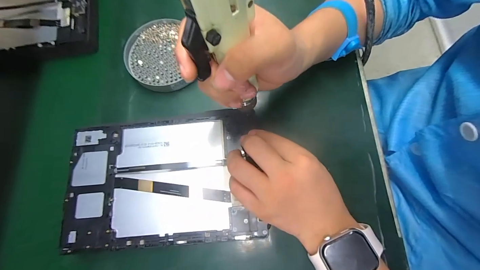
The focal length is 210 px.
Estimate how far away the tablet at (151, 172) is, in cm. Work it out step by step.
Opposite edges: (59, 241), (269, 225)
Real size: about 25.6 cm
Size in the image = sqrt((269 - 59)^2 + (241 - 225)^2) = 211 px
Depth = focal length * real size / size in the image = 210 * 25.6 / 211 = 25.5 cm
